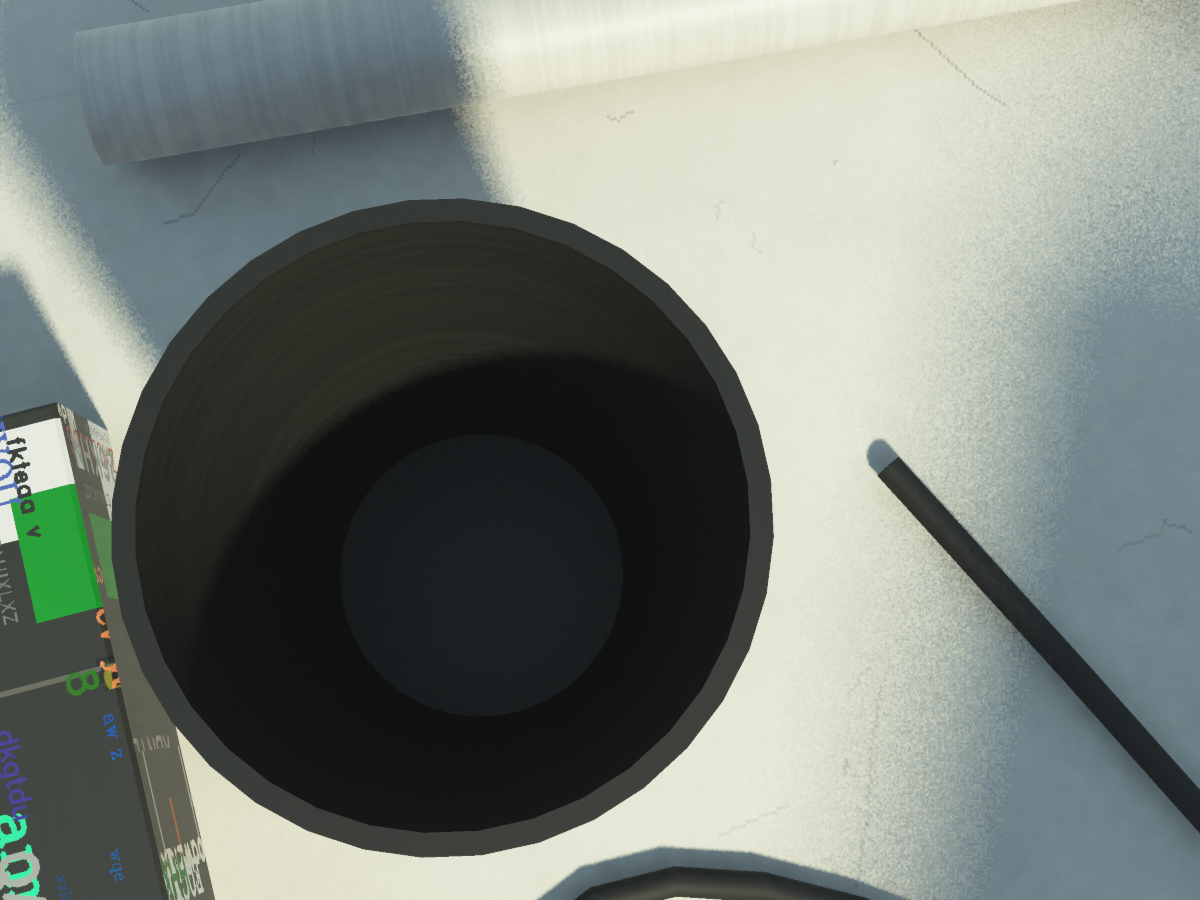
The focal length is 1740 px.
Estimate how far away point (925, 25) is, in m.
0.331
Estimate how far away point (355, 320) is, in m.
0.251
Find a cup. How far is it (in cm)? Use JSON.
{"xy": [442, 528], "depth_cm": 32.3}
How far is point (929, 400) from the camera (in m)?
0.332
